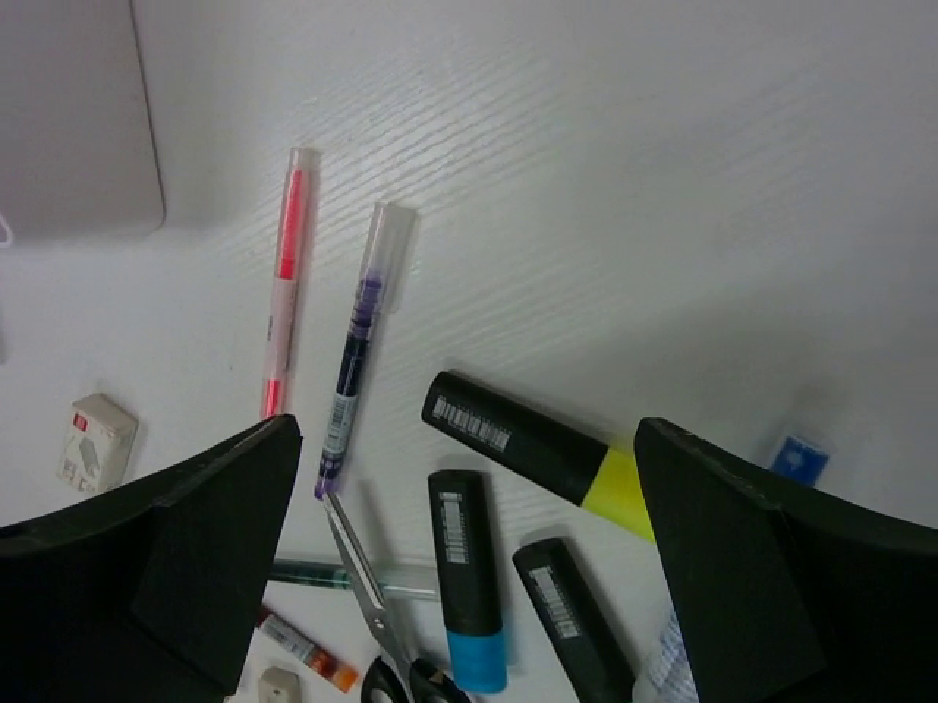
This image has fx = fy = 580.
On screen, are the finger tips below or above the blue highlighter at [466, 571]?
above

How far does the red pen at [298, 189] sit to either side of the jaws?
left 7.0 centimetres

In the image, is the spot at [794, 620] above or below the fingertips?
below

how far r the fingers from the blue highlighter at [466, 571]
12.3 centimetres

